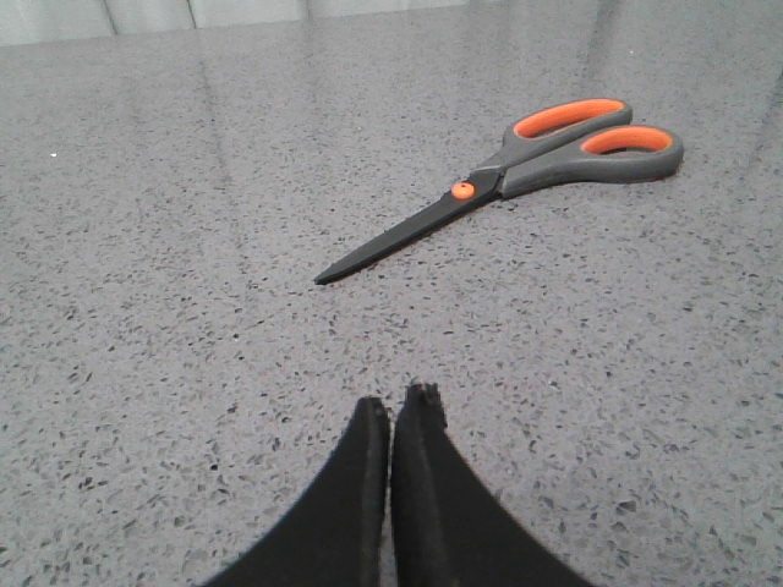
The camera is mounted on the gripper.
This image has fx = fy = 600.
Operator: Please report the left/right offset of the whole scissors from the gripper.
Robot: 9.4 cm right
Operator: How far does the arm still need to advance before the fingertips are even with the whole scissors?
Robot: approximately 19.2 cm
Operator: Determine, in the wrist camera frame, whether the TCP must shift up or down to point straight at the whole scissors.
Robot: up
